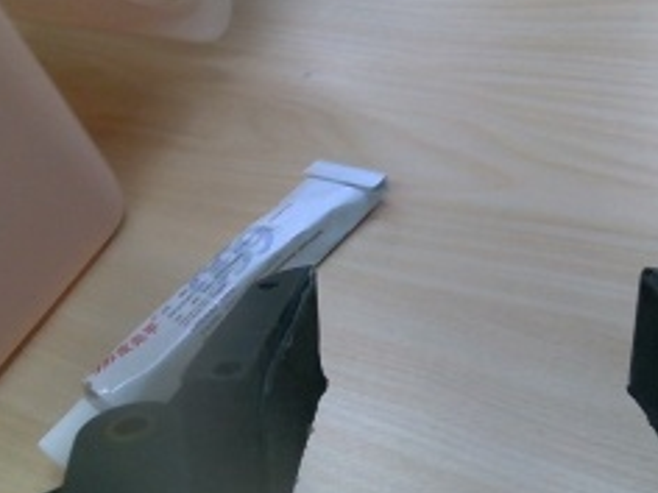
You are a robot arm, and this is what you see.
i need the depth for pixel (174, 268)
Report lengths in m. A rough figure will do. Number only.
0.23
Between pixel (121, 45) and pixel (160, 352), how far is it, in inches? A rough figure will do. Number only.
8
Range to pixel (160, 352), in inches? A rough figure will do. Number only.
7
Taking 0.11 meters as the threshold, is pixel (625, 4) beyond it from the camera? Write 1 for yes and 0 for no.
1
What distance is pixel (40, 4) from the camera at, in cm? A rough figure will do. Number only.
39
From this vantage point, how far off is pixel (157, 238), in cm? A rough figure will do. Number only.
24
